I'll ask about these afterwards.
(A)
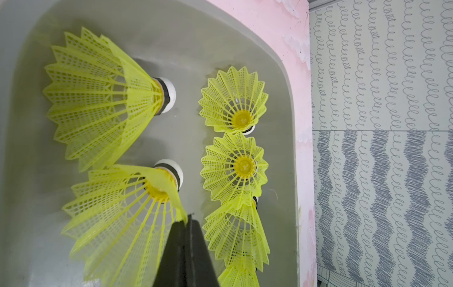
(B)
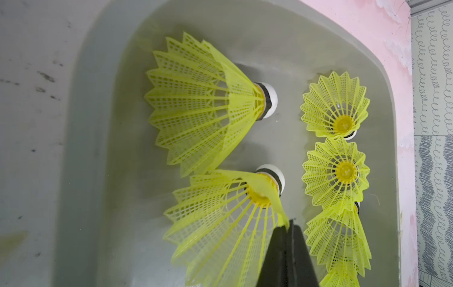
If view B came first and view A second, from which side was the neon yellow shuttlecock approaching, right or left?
right
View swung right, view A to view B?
no
